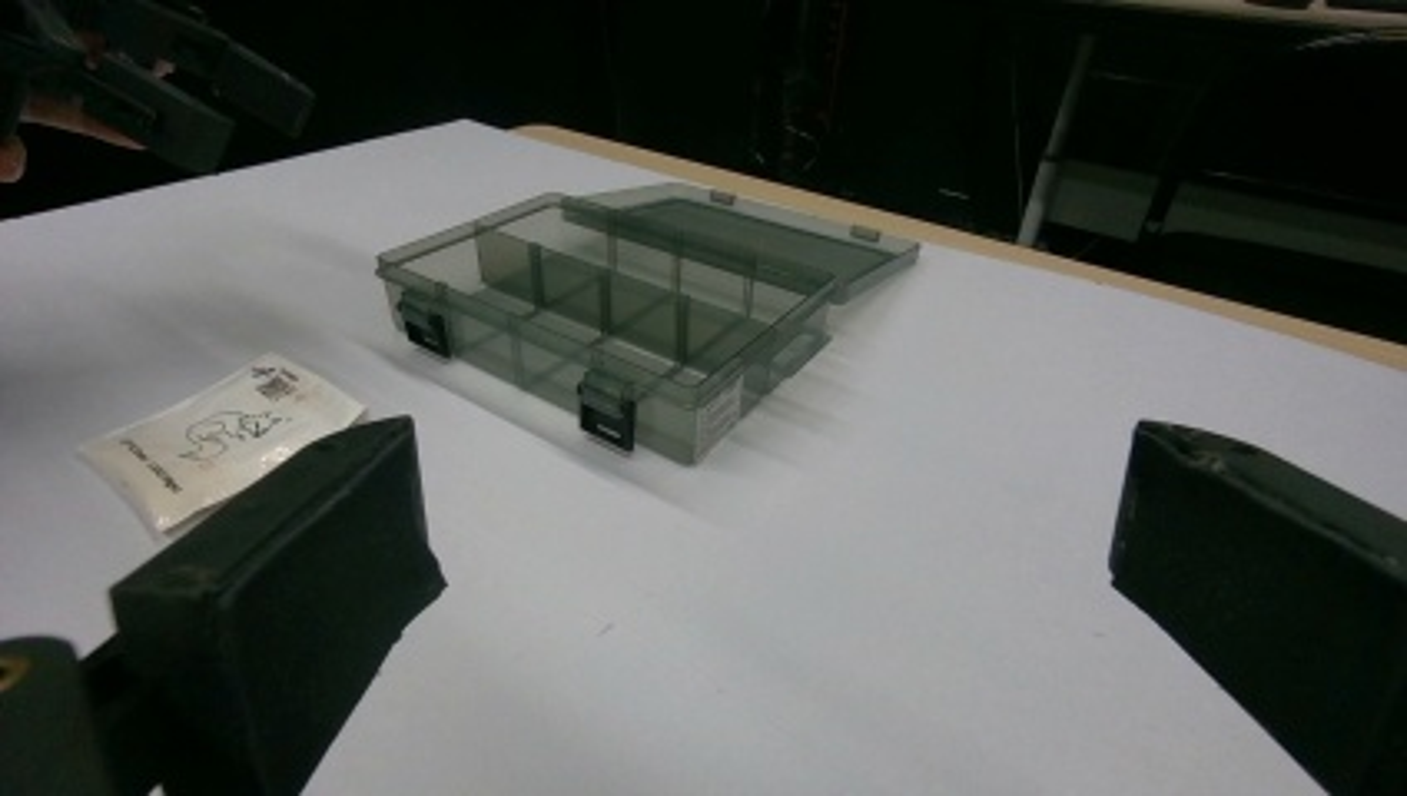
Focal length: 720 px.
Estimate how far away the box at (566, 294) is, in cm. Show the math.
True size: about 22.2 cm
Edges: (388, 251), (811, 355)
Size in the image = sqrt((811 - 388)^2 + (355 - 251)^2) = 436 px
Depth = focal length * true size / size in the image = 720 * 22.2 / 436 = 36.7 cm
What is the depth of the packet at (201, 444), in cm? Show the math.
True size: about 9.2 cm
Edges: (121, 495), (314, 373)
Size in the image = sqrt((314 - 121)^2 + (495 - 373)^2) = 228 px
Depth = focal length * true size / size in the image = 720 * 9.2 / 228 = 29.1 cm
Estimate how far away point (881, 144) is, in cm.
177.3
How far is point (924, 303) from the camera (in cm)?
42.9
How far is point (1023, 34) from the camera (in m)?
1.496
